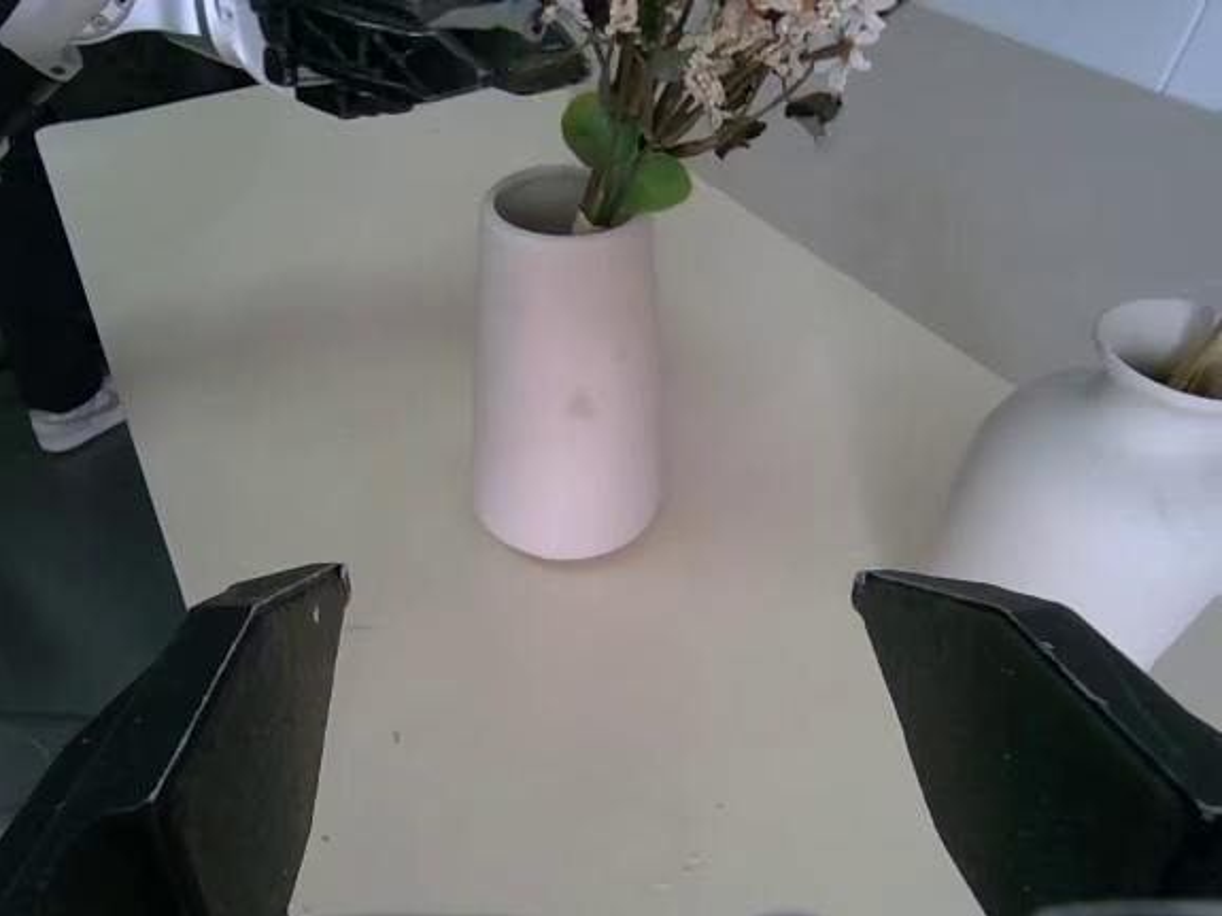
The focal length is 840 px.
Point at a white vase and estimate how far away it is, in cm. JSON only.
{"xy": [568, 372], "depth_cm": 28.8}
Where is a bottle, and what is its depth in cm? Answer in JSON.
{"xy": [1116, 487], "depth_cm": 22.1}
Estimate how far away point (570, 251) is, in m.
0.261
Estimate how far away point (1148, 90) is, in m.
0.626
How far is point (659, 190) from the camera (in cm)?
26.3
